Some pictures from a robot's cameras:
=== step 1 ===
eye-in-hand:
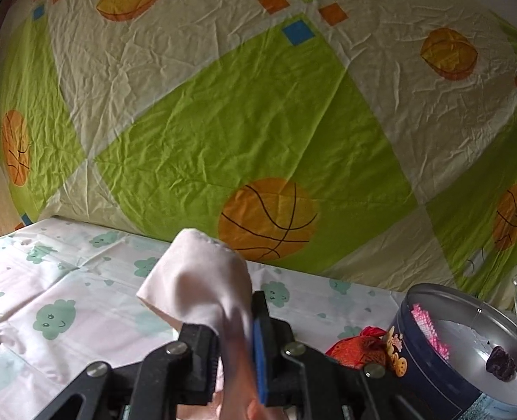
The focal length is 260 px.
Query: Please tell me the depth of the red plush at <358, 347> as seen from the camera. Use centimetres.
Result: 21 centimeters.
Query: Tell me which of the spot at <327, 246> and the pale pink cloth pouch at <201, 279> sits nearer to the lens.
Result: The pale pink cloth pouch at <201, 279>.
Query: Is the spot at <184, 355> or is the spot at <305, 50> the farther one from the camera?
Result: The spot at <305, 50>.
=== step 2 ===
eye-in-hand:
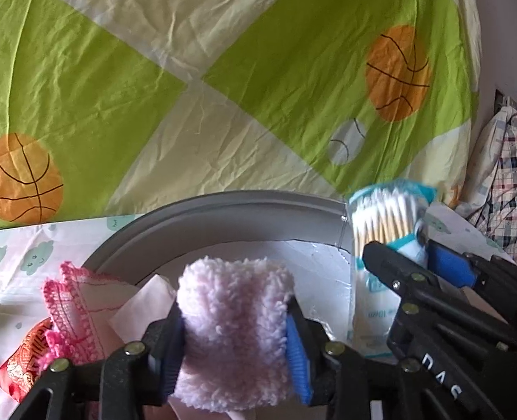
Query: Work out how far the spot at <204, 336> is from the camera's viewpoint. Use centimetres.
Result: 9 centimeters.
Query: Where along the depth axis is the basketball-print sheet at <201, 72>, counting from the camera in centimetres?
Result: 25 centimeters.
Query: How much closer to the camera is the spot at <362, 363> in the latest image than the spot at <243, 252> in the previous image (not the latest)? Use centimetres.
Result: 36 centimeters.
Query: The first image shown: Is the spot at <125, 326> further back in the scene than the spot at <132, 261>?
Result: No.
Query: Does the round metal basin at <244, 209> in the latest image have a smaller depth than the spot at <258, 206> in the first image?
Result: Yes.
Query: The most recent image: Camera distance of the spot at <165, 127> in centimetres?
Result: 28 centimeters.
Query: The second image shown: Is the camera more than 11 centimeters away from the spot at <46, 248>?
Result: Yes.
